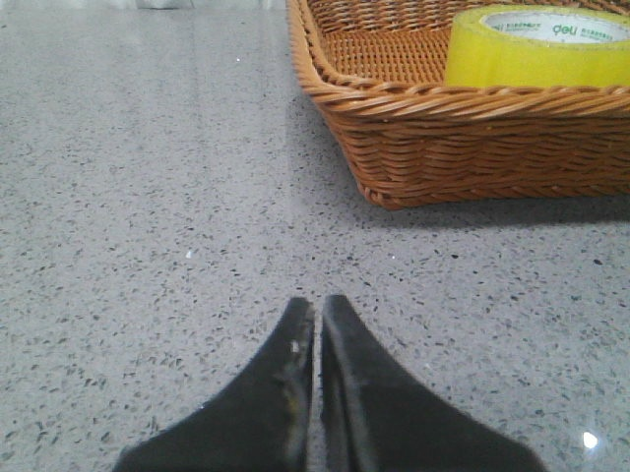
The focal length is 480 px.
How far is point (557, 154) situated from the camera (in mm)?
210

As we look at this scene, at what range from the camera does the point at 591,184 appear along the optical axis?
233 mm

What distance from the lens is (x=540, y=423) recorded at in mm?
146

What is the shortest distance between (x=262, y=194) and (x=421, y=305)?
104 millimetres

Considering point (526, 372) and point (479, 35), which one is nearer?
point (526, 372)

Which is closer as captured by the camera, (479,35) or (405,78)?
(479,35)

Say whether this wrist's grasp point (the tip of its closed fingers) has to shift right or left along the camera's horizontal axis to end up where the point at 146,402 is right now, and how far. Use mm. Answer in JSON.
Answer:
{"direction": "left", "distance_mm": 52}

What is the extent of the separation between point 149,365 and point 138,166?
0.142 meters

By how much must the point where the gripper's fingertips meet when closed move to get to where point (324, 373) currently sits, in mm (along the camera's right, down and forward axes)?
(2, -2, -19)

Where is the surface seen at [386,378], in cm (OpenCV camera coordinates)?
(1.1, 2.5, 7.5)

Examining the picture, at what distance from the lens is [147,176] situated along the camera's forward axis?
0.265m

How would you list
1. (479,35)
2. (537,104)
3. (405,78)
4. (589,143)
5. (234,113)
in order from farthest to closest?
(405,78), (234,113), (479,35), (589,143), (537,104)

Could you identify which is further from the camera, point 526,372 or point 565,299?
point 565,299

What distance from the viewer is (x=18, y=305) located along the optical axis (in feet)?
0.608

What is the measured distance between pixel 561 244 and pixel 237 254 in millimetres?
143

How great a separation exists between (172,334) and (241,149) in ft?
0.468

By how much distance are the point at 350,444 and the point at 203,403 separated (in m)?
0.104

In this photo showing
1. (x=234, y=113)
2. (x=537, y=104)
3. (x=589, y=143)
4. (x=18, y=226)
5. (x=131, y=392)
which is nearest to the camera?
(x=131, y=392)

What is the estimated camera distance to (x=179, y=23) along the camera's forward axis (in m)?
0.539

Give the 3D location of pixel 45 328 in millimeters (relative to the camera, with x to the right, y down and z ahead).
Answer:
(-97, 40, 176)

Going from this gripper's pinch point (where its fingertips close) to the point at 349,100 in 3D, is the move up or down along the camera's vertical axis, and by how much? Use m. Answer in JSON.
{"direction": "up", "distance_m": 0.077}

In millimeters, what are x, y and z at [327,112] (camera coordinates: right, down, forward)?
(5, -42, 195)

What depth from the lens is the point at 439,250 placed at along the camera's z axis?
0.213m

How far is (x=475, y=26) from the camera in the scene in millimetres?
270

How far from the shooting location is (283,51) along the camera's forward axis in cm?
45.4

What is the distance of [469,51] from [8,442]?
0.261m

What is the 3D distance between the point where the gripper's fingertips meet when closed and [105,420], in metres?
0.075
